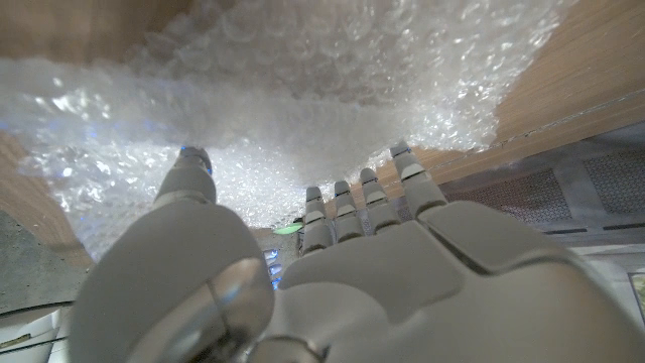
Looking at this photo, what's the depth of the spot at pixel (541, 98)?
0.198 m.
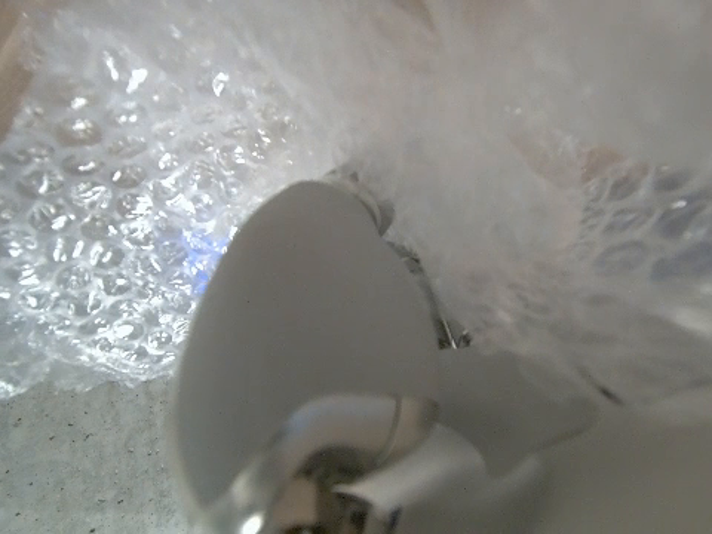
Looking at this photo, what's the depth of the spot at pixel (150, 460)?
0.822 m.
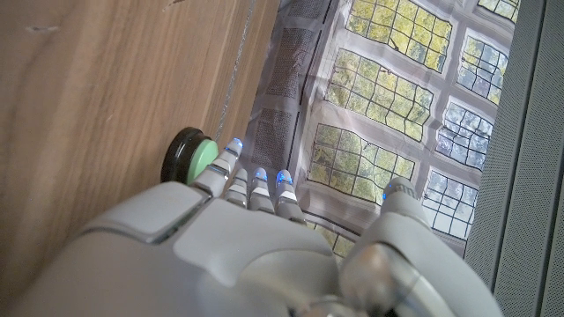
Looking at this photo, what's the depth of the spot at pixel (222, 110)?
0.353 m.
